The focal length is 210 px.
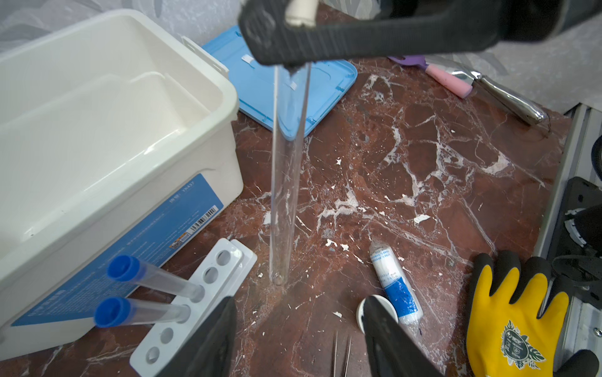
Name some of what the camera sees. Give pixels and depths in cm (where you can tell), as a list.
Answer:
- white-capped tube [286,163]
- rack [234,258]: 25.6 cm

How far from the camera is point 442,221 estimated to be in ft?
1.102

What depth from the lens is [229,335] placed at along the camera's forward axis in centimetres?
8.8

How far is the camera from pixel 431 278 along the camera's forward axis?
0.977 ft

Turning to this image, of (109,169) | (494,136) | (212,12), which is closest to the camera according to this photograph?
(109,169)

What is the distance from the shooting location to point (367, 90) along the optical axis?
0.465m

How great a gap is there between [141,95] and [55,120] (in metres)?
0.102

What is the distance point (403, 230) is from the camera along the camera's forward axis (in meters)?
0.328

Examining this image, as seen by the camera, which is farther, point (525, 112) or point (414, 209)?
point (525, 112)

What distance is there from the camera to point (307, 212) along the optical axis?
1.107 feet

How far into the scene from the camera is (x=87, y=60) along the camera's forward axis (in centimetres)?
26.4

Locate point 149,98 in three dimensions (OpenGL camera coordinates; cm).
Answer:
(-23.7, 13.1, -33.3)

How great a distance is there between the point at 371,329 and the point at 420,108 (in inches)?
18.73

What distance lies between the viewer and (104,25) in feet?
0.845

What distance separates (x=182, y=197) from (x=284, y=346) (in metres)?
0.207

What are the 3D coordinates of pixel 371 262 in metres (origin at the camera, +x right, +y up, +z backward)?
(0.103, -0.100, -0.305)

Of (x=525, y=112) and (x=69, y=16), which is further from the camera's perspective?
(x=525, y=112)

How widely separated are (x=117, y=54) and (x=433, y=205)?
19.91 inches
